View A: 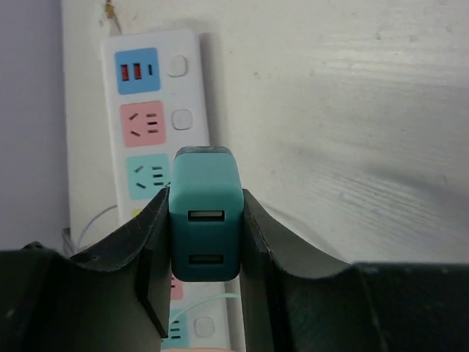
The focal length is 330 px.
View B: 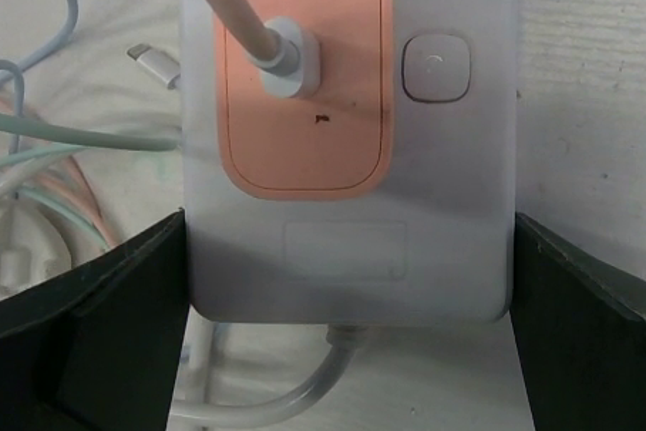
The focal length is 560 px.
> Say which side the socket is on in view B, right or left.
Right
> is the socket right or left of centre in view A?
Left
